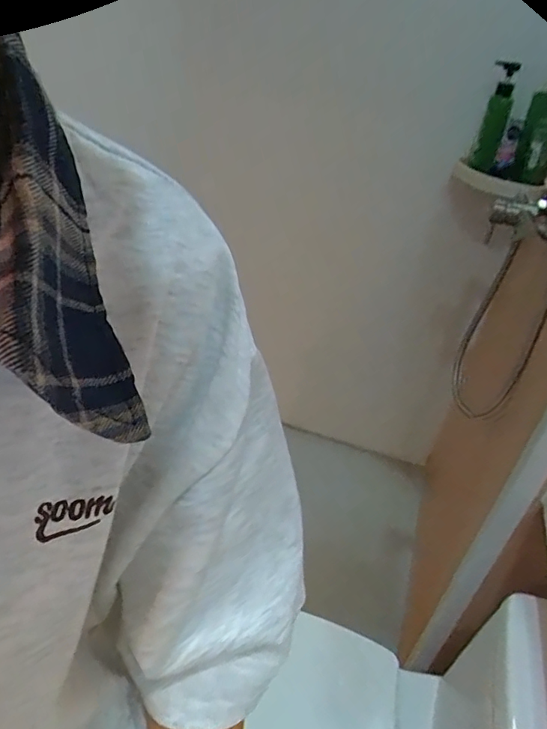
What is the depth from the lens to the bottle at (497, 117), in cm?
119.7
